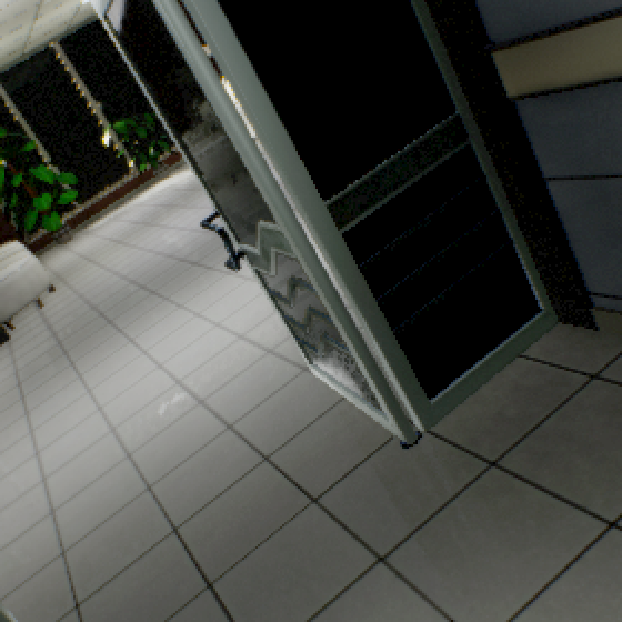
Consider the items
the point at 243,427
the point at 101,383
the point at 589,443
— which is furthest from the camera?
the point at 101,383

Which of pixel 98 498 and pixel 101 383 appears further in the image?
pixel 101 383

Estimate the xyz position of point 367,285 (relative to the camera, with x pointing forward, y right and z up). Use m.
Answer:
(2.54, 0.19, 0.08)

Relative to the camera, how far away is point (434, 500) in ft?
7.82

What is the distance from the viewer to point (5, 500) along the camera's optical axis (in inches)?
166

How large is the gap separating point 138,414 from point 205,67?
8.84ft

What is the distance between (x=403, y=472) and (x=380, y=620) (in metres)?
0.65

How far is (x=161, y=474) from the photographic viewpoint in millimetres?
3521

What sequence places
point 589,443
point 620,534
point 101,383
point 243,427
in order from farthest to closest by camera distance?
point 101,383 → point 243,427 → point 589,443 → point 620,534

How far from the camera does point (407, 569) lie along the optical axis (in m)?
2.17

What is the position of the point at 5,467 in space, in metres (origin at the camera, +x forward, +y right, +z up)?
(4.72, -2.10, -1.09)

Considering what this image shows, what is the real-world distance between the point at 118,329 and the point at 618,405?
15.8 feet

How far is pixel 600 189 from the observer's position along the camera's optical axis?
2369mm

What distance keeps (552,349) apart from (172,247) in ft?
20.0

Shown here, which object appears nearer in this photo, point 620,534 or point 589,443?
point 620,534

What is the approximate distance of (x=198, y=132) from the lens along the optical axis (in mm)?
2734

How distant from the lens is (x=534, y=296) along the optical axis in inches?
115

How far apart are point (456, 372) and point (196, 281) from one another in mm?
3999

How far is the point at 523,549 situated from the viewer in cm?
203

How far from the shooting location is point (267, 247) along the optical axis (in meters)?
2.82

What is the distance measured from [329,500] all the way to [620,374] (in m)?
1.13

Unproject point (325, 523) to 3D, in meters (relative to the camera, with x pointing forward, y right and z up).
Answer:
(2.56, 0.05, -0.78)
